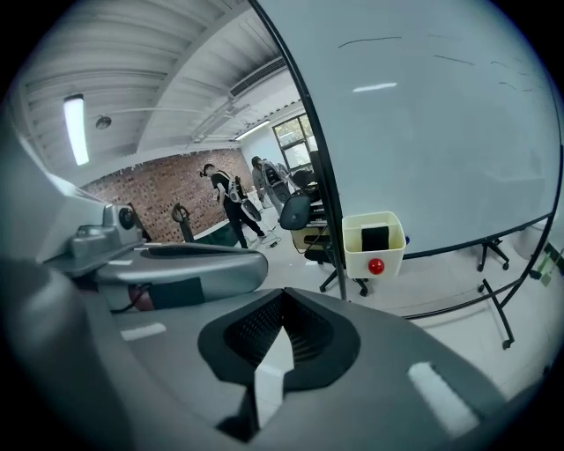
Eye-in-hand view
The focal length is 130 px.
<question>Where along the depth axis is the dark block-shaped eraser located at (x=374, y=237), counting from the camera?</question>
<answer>From where the picture was taken, the dark block-shaped eraser located at (x=374, y=237) is about 22.7 cm away.</answer>
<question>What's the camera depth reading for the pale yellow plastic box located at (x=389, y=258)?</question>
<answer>Judging by eye, the pale yellow plastic box located at (x=389, y=258) is 20.1 cm from the camera.</answer>
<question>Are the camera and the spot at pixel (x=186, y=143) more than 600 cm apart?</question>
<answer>No</answer>
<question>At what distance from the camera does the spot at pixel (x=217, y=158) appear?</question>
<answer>The distance between the lens and the spot at pixel (x=217, y=158) is 369.2 cm.</answer>
